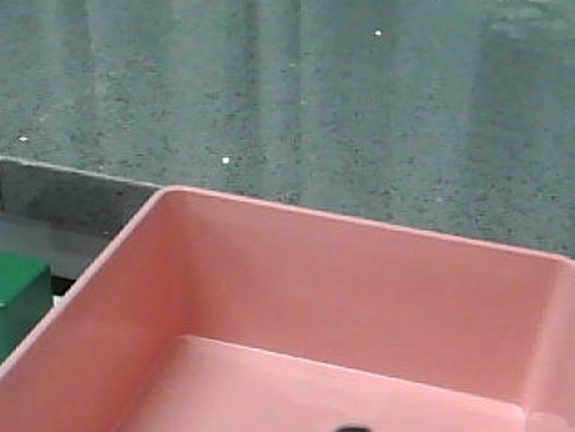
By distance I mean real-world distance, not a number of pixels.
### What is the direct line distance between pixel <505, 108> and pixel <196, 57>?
250 mm

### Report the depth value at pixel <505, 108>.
691 mm

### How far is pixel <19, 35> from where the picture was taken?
744 mm

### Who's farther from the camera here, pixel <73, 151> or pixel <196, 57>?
pixel <196, 57>

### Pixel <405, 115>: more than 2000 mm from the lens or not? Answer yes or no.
no

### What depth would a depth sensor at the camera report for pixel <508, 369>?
508 mm

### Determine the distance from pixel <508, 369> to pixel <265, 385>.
141 mm

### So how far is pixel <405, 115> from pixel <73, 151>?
245 mm

